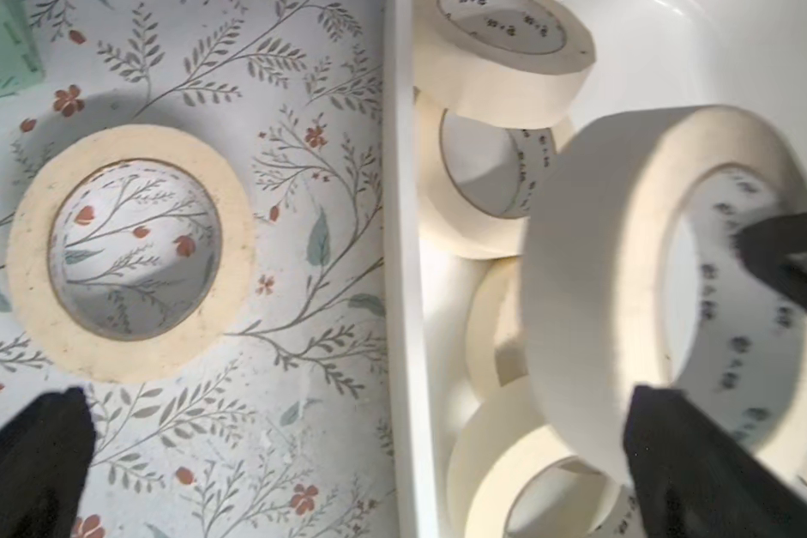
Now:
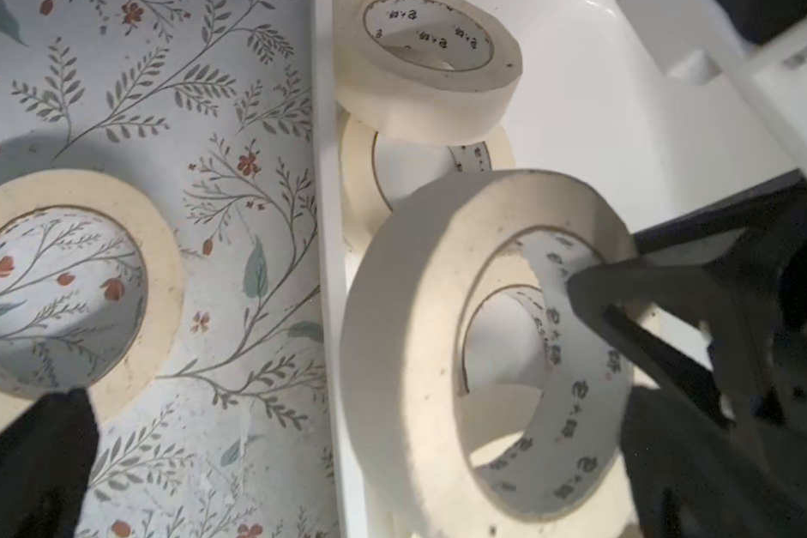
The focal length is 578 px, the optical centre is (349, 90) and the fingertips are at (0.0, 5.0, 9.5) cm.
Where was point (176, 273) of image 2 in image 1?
[248, 233]
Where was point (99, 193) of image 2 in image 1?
[180, 150]
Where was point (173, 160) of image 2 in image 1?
[244, 128]
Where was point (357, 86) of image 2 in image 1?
[431, 64]
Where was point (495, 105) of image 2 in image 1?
[566, 91]
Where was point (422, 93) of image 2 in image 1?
[496, 73]
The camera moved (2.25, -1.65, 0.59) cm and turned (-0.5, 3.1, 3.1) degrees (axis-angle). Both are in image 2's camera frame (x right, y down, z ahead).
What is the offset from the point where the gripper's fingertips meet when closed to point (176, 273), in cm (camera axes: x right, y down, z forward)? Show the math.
Same point in image 1: (248, 233)
Lens distortion: small
Without the rotation = (248, 233) rotated by (0.5, -3.1, -3.1) degrees = (224, 235)
Disparity in x = 224 - 176 = 48 px
Pixels from centre = 224 - 349 = -125 px
Depth = (focal length · move right - pixels from centre · move ahead) / disparity = (578 · 2.25 - (-125) · 0.59) / 48 = (1300.5 - (-73.75)) / 48 = 1374.25 / 48 = 28.6 cm
Right of the camera ≈ -8.6 cm
Down from the camera ≈ 8.4 cm
Offset = (right, down, depth) - fingertips = (-8.6, 8.4, 28.6) - (0.0, 5.0, 9.5) = (-8.6, 3.4, 19.1) cm
Would closing now pinch that exact spot? no
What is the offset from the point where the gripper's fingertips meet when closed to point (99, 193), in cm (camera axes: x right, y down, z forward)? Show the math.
Same point in image 1: (180, 150)
Lens distortion: small
Without the rotation = (180, 150) rotated by (0.5, -3.1, -3.1) degrees = (149, 156)
Disparity in x = 149 - 99 = 50 px
Pixels from centre = 149 - 349 = -200 px
Depth = (focal length · move right - pixels from centre · move ahead) / disparity = (578 · 2.25 - (-200) · 0.59) / 50 = (1300.5 - (-118)) / 50 = 1418.5 / 50 = 28.4 cm
Right of the camera ≈ -12.3 cm
Down from the camera ≈ 4.7 cm
Offset = (right, down, depth) - fingertips = (-12.3, 4.7, 28.4) - (0.0, 5.0, 9.5) = (-12.3, -0.3, 18.9) cm
Would closing now pinch that exact spot? no
